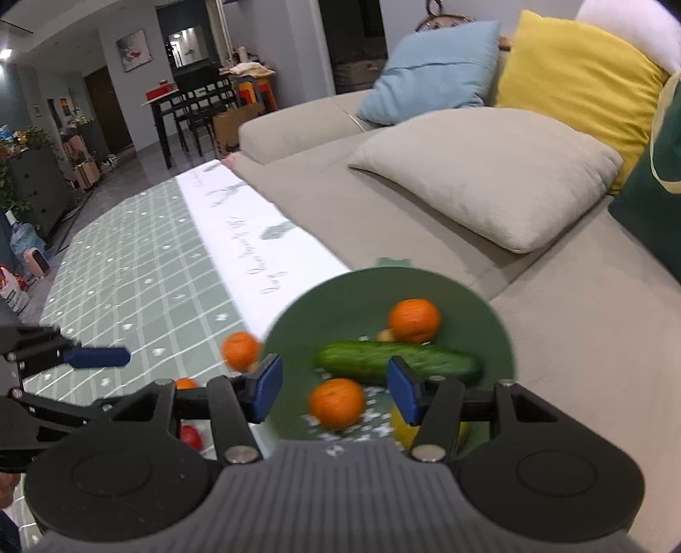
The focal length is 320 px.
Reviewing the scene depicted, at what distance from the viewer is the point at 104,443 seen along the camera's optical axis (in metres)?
0.05

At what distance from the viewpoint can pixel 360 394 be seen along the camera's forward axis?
0.854ft

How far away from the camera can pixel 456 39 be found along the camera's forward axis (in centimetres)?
70.6

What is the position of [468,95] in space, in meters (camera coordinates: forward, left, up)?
(0.683, -0.348, 0.506)

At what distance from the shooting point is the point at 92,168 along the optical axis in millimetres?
3361

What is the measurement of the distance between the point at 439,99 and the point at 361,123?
0.30 meters

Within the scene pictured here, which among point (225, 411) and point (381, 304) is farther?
point (381, 304)

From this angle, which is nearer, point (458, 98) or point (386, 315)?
point (386, 315)

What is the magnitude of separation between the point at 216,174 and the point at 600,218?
0.96 meters

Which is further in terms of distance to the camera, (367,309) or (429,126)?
(429,126)

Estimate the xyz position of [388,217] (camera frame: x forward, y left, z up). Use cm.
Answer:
(50.5, -8.4, 11.3)

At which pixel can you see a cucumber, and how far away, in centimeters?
(372, 358), 27.0 centimeters

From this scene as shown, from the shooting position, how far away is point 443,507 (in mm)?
39

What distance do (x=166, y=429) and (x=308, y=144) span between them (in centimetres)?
97.3

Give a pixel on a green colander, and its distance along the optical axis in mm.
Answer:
[341,298], 302 mm

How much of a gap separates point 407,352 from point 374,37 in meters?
5.08

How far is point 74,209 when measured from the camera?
9.176ft

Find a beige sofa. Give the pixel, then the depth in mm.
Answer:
[426,213], 492 mm

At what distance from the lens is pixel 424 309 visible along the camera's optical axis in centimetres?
27.5

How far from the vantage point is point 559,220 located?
348mm
